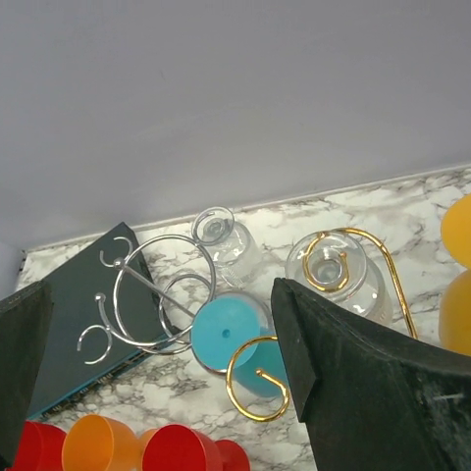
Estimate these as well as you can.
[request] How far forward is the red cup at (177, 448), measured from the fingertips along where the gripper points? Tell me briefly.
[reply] About 2.1 centimetres.
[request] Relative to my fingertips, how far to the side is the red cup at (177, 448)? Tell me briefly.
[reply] I'd say 0.4 centimetres to the right.
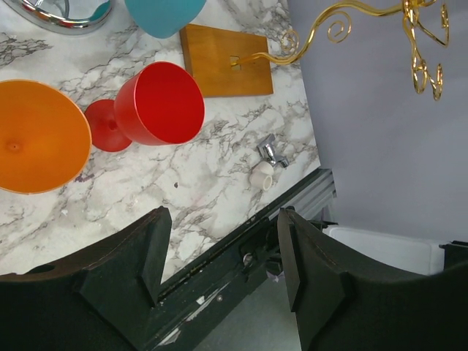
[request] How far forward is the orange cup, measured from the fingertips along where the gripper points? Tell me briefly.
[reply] About 12.6 centimetres.
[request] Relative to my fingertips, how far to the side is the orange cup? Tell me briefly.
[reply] I'd say 18.1 centimetres to the left.
